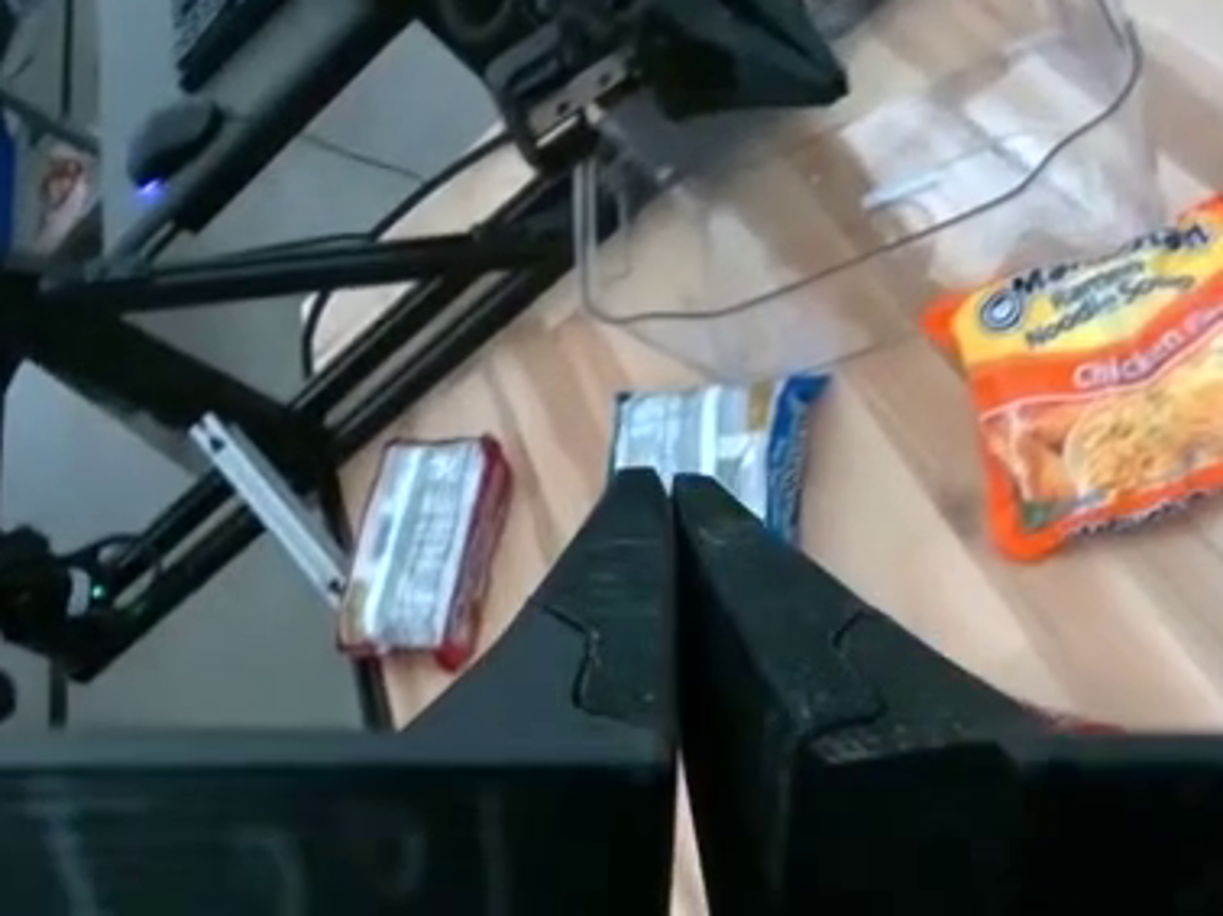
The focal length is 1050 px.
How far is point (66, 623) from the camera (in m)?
0.754
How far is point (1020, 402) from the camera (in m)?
0.432
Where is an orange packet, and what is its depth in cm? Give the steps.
Location: (1163, 377)
Endpoints: (1115, 254), (1189, 499)
Size in pixels = √((1189 − 1115)² + (499 − 254)²) = 256 px
Actual size ≈ 9.9 cm
Depth = focal length × actual size / size in pixels = 1050 × 9.9 / 256 = 40.6 cm
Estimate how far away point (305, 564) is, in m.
0.652
